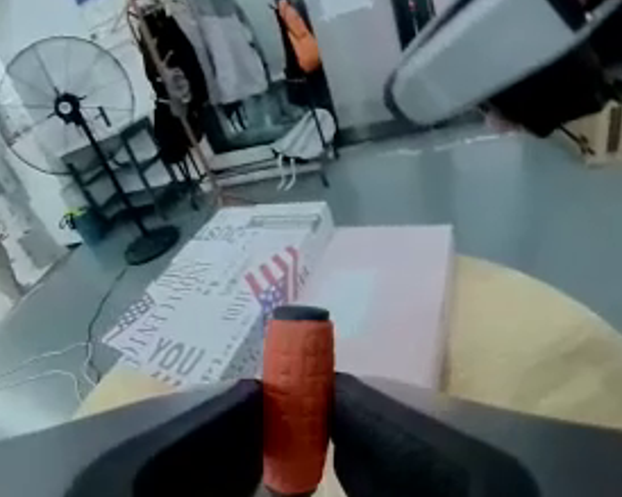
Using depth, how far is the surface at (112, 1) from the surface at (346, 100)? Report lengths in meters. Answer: Roughly 1.84 meters.
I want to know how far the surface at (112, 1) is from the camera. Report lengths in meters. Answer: It's 1.79 meters away.
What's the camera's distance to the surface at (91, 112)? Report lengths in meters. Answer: 2.27 meters from the camera.
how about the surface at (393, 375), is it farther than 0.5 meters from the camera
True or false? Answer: False
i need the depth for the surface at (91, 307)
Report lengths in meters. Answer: Roughly 1.83 meters.
